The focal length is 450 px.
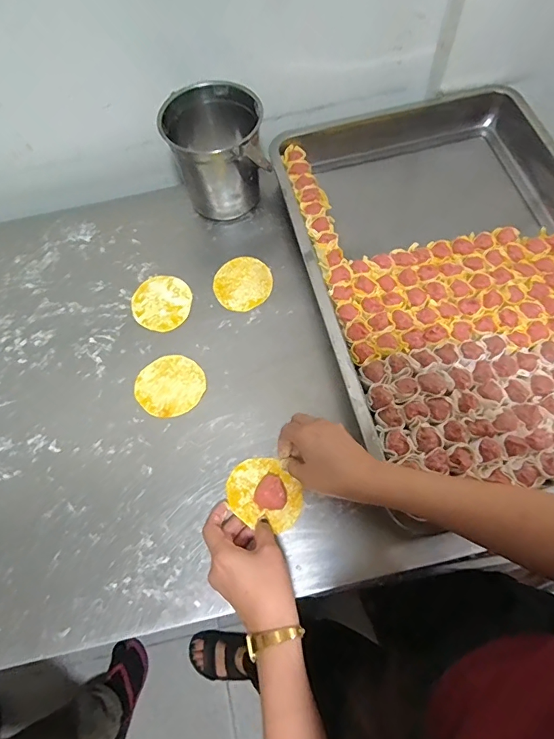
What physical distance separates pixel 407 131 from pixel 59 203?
1.893 ft

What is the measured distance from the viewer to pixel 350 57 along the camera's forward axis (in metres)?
0.641

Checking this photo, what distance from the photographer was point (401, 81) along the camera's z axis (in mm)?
680

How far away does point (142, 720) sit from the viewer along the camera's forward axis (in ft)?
3.429

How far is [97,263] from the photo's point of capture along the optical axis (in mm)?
648

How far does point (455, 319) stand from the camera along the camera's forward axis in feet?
1.797

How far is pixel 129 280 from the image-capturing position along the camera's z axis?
634mm

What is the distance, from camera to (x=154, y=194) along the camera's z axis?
0.716 m

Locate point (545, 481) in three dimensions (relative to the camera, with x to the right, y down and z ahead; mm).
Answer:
(280, 117, 466)

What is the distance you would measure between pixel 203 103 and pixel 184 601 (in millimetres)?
609

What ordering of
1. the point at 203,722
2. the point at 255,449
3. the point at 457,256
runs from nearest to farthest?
the point at 255,449 < the point at 457,256 < the point at 203,722

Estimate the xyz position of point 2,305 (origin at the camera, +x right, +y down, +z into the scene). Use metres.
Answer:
(-0.390, -0.091, 0.633)

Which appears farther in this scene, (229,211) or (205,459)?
(229,211)

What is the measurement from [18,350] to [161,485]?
0.279m

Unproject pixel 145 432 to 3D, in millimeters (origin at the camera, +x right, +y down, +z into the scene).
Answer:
(-159, 77, 541)

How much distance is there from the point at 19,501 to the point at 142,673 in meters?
0.810

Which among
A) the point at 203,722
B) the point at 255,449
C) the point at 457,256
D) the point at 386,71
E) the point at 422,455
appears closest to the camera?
the point at 422,455

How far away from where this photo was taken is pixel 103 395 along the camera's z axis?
0.561 meters

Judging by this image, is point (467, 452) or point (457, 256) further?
point (457, 256)

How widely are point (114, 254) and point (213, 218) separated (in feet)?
0.514

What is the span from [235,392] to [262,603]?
0.247 meters

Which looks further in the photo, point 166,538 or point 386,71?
point 386,71

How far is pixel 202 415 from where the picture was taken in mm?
545
